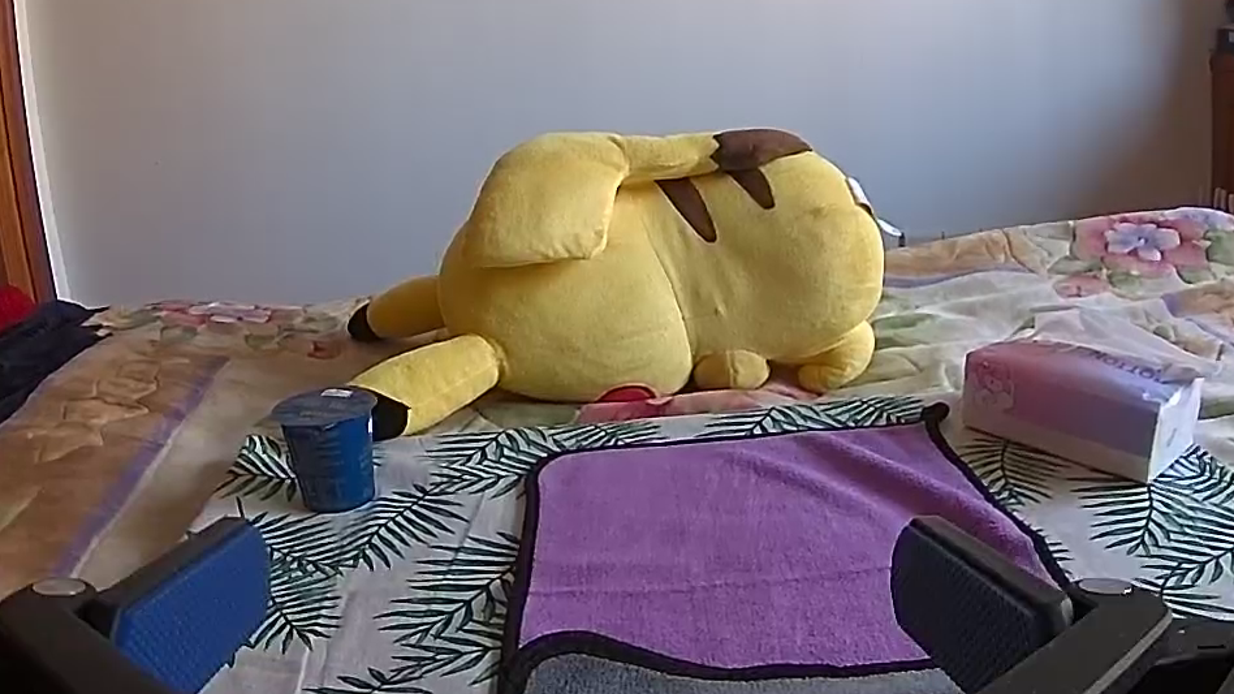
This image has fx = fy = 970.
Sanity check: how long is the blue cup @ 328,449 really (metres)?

approx. 0.079 m

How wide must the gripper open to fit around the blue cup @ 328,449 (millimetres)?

approx. 54 mm

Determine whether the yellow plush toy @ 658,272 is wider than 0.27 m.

nope

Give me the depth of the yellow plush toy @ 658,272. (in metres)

approx. 0.809 m

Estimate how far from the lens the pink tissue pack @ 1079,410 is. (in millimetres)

approx. 574 mm

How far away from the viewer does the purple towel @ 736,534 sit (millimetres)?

approx. 539 mm

